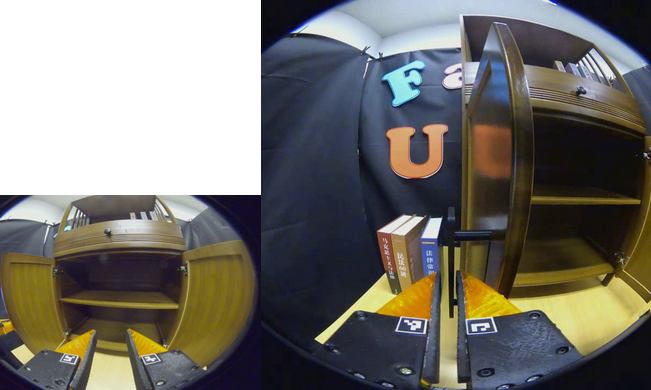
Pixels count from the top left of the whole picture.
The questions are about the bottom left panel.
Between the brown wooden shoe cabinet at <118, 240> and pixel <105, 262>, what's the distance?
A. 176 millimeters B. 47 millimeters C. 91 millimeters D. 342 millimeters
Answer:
D
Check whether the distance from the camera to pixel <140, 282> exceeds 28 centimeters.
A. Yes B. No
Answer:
A
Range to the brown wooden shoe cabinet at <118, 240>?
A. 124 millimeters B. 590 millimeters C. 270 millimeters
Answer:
C
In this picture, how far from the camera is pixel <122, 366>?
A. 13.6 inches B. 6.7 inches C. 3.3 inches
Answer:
A
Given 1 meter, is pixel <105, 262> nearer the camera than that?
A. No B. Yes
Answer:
B
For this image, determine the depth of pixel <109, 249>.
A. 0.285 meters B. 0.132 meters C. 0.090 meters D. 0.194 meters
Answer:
A
